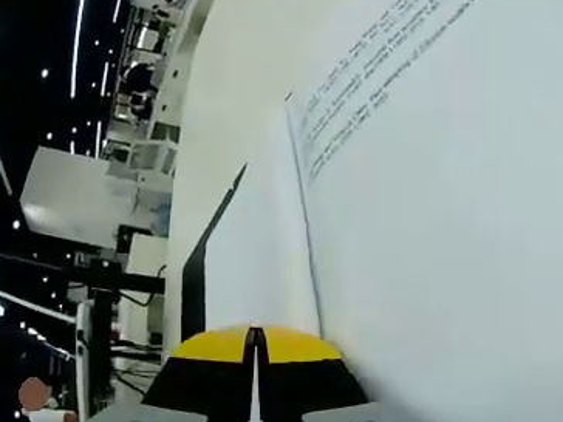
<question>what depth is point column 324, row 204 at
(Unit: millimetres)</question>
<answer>Its depth is about 128 mm.</answer>
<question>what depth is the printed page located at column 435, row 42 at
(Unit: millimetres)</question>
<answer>Its depth is about 84 mm.</answer>
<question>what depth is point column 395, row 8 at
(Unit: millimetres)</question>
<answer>Its depth is about 101 mm.</answer>
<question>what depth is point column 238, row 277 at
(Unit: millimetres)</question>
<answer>Its depth is about 212 mm.</answer>
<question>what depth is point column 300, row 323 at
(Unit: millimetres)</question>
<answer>Its depth is about 129 mm.</answer>
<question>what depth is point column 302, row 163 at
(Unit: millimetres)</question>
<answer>Its depth is about 149 mm.</answer>
